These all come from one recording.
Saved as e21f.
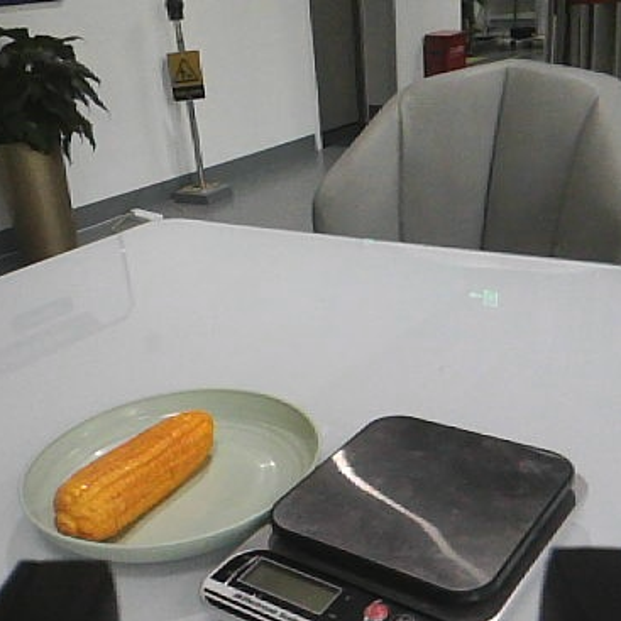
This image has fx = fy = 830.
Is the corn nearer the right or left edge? left
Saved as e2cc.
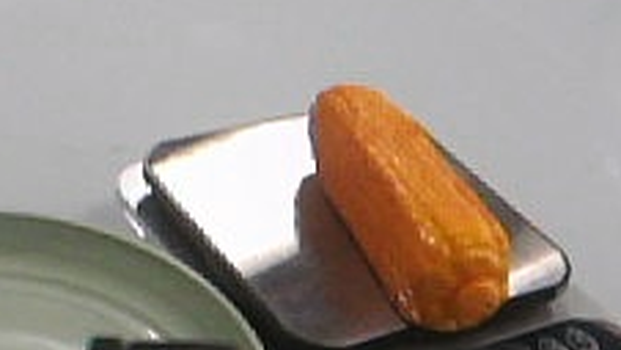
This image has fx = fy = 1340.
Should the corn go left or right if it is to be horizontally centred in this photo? left
